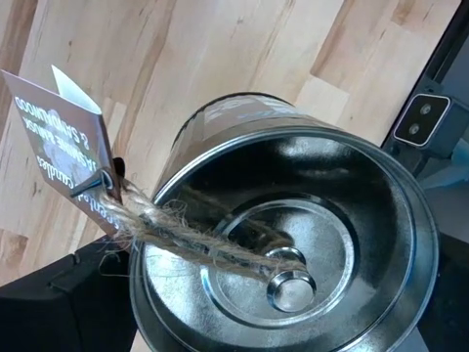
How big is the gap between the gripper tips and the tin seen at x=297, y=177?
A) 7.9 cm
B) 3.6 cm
B

